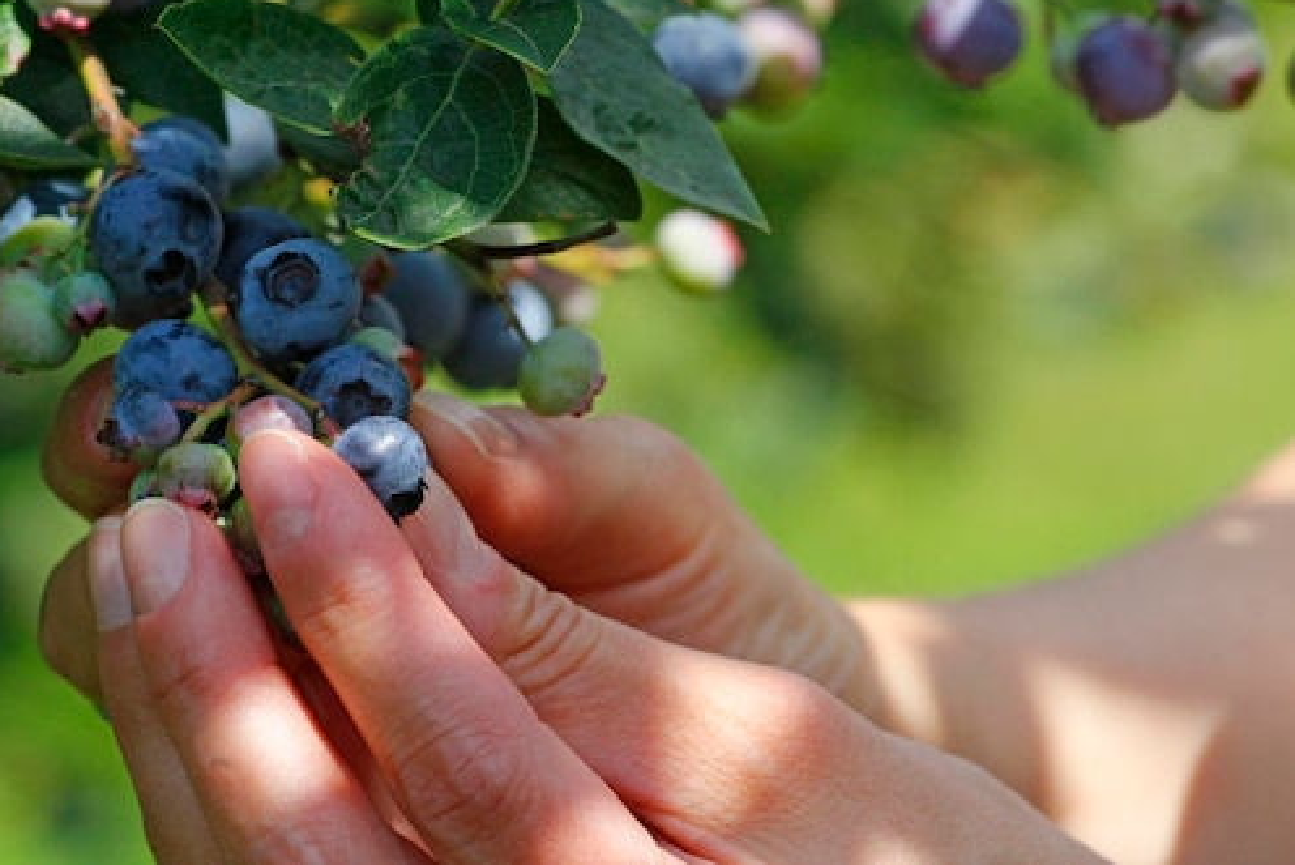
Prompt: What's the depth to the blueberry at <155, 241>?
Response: roughly 352 mm

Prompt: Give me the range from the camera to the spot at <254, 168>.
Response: roughly 403 mm

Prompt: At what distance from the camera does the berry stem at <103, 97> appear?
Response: roughly 374 mm

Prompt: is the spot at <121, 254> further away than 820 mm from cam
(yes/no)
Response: no

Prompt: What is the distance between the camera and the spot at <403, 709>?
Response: roughly 355 mm

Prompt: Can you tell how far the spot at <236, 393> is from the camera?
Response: roughly 352 mm

